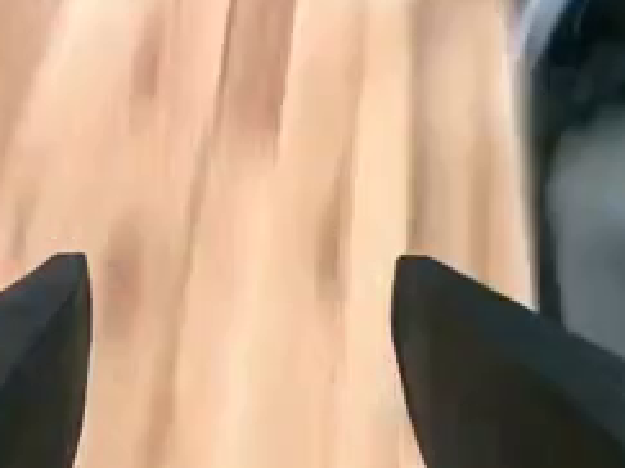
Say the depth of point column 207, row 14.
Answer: About 46.7 cm from the camera.
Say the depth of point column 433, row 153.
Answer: About 53.0 cm from the camera.
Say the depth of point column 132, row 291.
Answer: About 36.9 cm from the camera.
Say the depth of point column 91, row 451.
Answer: About 33.0 cm from the camera.
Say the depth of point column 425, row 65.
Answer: About 56.3 cm from the camera.
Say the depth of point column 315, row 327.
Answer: About 42.1 cm from the camera.
